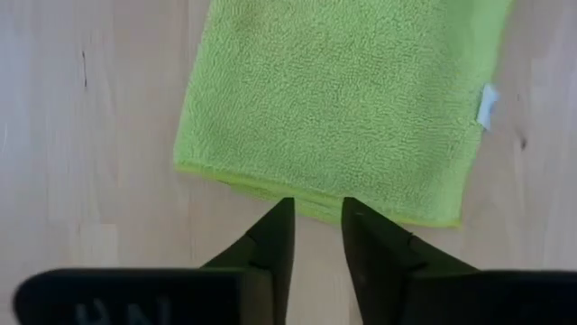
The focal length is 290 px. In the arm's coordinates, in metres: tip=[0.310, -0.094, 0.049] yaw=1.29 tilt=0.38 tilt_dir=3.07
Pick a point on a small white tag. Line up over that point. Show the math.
Small white tag: at (487, 105)
Spot straight below the gripper: (317, 201)
Gap right in the picture ≈ 0.091 m
Gap up in the picture ≈ 0.053 m
Picture right, in the arm's axes = (cos(yaw), sin(yaw)) = (cos(1.29), sin(1.29)) = (0.277, 0.961)
Picture up, in the arm's axes = (-sin(yaw), cos(yaw)) = (-0.961, 0.277)
Move = gap right × picture right + gap up × picture up = 0.091 × (0.277, 0.961) + 0.053 × (-0.961, 0.277) = (-0.026, 0.102) m
Target = tip + move = (0.310, -0.094) + (-0.026, 0.102) = (0.284, 0.008) m
Length of the move = √((-0.026)² + 0.102²) = 0.105 m
Lined up before the move (within 0.02 m)? 0.105 ≥ 0.02, so no
